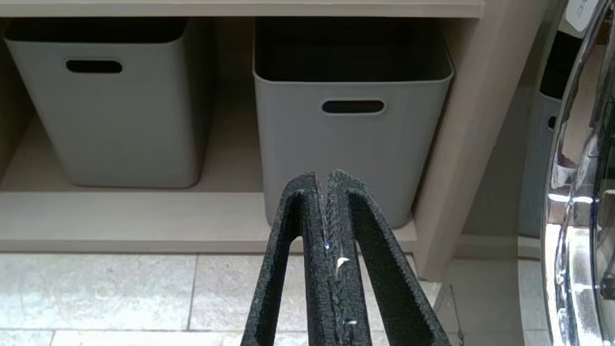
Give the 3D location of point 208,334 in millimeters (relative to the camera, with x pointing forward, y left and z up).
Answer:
(817, 148, -239)

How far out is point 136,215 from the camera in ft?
3.032

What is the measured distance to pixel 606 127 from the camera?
16.32 inches

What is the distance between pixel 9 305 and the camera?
828 mm

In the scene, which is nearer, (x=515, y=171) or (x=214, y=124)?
(x=515, y=171)

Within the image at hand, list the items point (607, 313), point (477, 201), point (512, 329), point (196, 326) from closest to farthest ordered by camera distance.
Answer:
point (607, 313), point (512, 329), point (477, 201), point (196, 326)

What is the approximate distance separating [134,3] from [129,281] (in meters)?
0.450

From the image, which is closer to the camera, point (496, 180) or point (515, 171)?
point (515, 171)

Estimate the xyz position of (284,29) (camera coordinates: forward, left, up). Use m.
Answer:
(0.895, 0.039, 0.224)

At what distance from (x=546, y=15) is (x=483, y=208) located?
20.7cm

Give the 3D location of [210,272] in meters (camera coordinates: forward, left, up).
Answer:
(0.896, 0.159, -0.161)

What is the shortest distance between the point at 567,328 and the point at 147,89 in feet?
2.022

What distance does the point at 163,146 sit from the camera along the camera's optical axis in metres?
0.888

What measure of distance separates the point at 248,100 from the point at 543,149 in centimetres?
74.0

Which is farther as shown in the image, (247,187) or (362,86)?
(247,187)

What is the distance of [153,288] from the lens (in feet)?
2.849

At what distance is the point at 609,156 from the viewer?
1.348 feet

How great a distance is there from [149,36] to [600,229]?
0.655 metres

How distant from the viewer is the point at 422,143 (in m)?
0.786

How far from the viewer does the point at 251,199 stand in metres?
0.960

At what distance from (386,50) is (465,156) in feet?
0.874

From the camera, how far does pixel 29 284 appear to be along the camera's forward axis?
2.817 feet

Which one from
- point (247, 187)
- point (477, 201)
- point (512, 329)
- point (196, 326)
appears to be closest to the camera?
point (512, 329)
